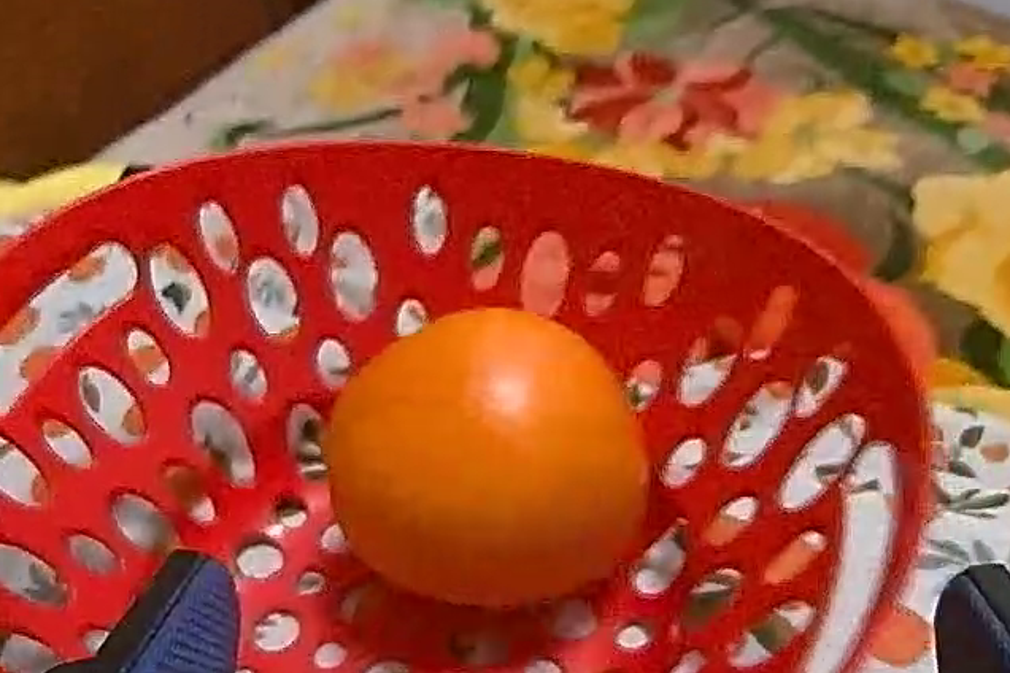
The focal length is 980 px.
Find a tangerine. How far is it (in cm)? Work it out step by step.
Location: (485, 459)
Endpoints: (330, 485), (640, 433)
Size in the image = √((640 - 330)² + (485 - 433)²) = 314 px
True size ≈ 8.2 cm
Distance from the camera = focal length · true size / size in the image = 980 · 8.2 / 314 = 25.6 cm
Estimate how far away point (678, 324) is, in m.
0.279
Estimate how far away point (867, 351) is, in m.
0.214
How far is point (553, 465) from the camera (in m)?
0.237
